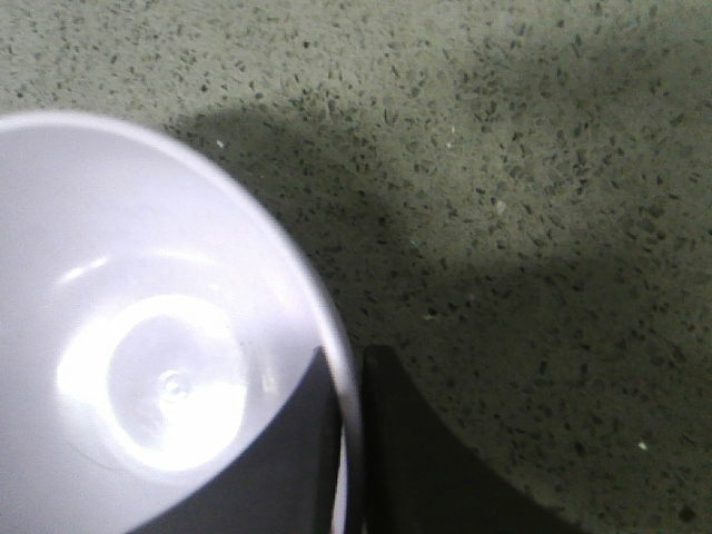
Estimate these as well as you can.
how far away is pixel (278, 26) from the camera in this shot That's 6.7 inches.
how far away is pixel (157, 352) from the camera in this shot That's 6.3 inches.
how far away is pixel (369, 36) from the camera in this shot That's 6.4 inches.
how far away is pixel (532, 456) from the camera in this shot That's 5.5 inches.
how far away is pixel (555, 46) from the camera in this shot That's 5.9 inches.
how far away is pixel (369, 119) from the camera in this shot That's 6.3 inches.
